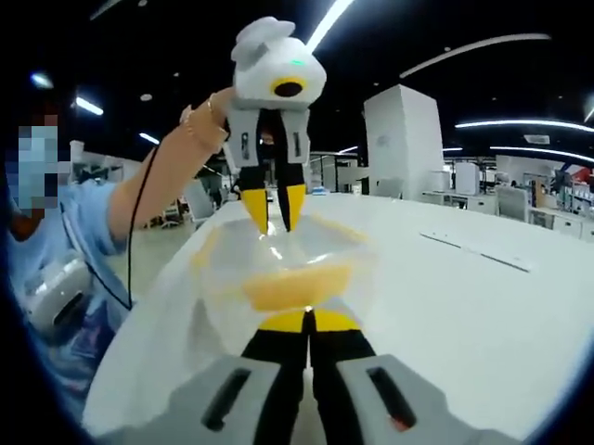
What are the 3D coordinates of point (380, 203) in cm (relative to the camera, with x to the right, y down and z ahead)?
(41.2, -12.2, 104.3)

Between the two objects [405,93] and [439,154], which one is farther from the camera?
[439,154]

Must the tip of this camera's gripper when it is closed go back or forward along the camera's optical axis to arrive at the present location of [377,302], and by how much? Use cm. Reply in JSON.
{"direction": "forward", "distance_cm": 6.8}

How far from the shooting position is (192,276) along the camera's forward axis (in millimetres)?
267

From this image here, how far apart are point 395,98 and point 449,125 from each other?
2359mm

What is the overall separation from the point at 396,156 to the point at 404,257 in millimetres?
3013

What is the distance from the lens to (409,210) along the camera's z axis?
770mm

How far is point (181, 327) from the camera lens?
0.494ft

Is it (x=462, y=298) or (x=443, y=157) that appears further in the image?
(x=443, y=157)

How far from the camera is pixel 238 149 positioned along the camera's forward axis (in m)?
0.159

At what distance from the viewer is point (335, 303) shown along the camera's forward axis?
0.203 metres

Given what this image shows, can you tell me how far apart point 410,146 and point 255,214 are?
311.5cm

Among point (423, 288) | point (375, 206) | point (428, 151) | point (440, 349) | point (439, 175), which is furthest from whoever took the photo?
point (428, 151)

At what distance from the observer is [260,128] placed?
172 mm

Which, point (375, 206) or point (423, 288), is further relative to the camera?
point (375, 206)

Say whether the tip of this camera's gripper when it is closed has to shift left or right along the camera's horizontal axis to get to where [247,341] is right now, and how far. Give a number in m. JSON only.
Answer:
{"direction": "left", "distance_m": 0.065}

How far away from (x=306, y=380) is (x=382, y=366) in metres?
0.092

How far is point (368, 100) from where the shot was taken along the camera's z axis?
3.156 m

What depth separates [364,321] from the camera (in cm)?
16.8

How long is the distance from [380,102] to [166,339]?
12.720 feet

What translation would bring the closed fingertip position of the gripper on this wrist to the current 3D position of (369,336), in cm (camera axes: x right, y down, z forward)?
(4.3, 4.3, 1.7)

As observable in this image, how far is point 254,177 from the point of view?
169mm

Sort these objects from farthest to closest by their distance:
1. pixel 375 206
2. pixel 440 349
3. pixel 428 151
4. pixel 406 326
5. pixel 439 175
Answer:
pixel 428 151
pixel 439 175
pixel 375 206
pixel 406 326
pixel 440 349

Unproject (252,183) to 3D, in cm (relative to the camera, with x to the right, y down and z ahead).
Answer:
(-5.0, -3.8, 16.9)

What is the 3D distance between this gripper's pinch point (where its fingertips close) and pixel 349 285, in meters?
0.123

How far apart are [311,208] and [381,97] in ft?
10.307

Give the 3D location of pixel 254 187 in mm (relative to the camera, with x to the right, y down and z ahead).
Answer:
(-48, -34, 170)
